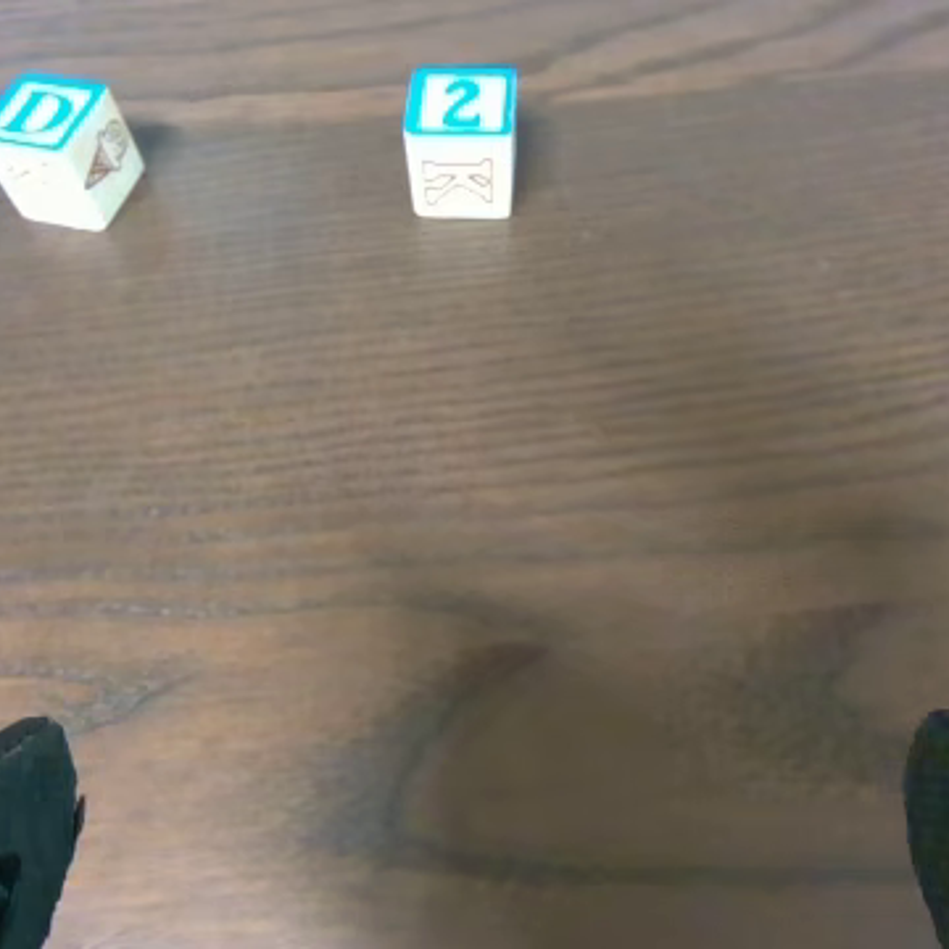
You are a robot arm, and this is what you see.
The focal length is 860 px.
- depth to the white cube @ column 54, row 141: 23.7 centimetres
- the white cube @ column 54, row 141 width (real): 4.0 centimetres
